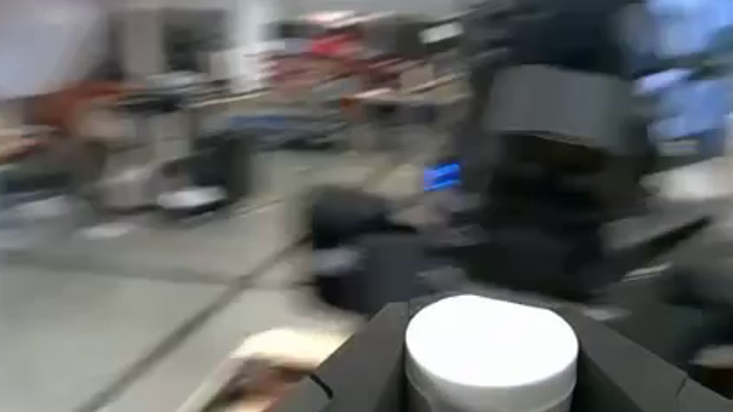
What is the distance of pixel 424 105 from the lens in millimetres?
5059

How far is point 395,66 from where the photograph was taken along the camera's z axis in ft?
16.324

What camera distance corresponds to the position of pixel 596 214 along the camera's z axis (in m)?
0.202

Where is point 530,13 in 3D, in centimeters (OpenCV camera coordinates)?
(6.5, -7.6, 21.9)

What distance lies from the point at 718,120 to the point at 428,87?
12.974 feet

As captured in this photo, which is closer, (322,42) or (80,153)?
(80,153)

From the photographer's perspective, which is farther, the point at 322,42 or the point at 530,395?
the point at 322,42

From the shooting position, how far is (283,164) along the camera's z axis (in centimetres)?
543.0

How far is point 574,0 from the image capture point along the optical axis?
0.697 ft

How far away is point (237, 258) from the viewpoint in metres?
3.576

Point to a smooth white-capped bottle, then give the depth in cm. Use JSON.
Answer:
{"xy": [488, 392], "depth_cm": 7.5}

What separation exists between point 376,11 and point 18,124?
275.1cm

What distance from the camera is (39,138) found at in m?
3.606

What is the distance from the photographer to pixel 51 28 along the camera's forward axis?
246 millimetres

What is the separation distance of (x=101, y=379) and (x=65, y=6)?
2.395m

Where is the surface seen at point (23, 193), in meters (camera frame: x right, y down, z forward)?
(-2.020, -0.067, 3.571)

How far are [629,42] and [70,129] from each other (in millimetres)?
4007

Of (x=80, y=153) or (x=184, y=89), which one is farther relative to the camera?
(x=184, y=89)
